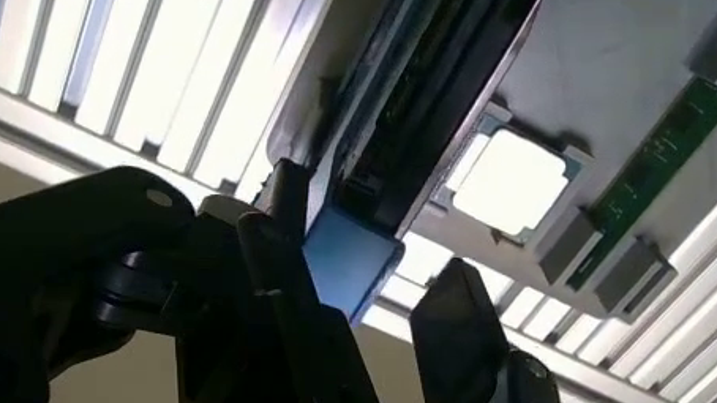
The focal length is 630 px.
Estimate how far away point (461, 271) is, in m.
0.148
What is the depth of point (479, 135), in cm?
27.0
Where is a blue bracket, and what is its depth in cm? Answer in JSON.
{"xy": [349, 263], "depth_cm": 14.0}
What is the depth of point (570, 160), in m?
0.278
